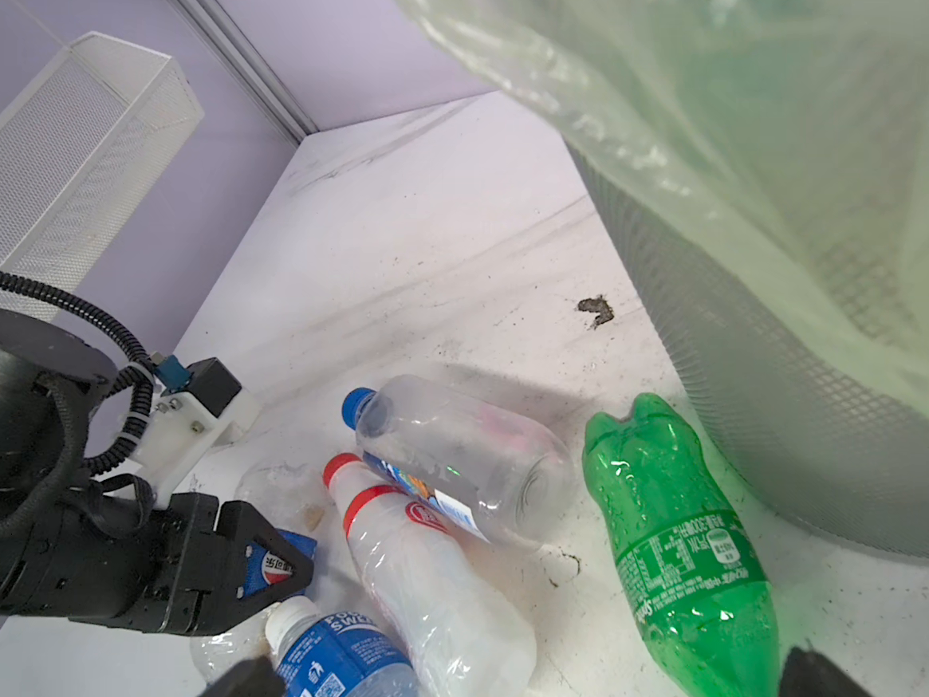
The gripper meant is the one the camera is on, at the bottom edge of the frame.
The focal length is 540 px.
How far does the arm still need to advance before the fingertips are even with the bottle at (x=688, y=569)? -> 10.3 cm.
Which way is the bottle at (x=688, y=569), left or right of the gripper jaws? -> Right.
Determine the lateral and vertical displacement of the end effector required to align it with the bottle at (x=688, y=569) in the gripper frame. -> Right: 6.7 cm; down: 7.5 cm.
